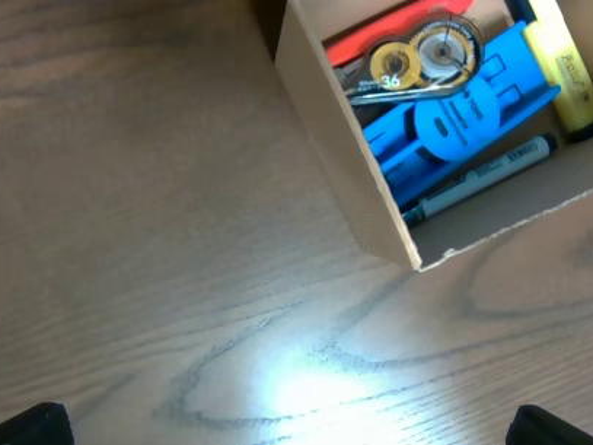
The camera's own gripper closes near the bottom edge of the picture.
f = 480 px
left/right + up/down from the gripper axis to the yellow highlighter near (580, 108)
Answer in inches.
right by 7.4 inches, up by 1.2 inches
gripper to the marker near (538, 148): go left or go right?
right
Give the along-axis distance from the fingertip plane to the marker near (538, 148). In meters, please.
0.234 meters
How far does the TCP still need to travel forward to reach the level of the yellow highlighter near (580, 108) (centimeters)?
24.0 centimeters
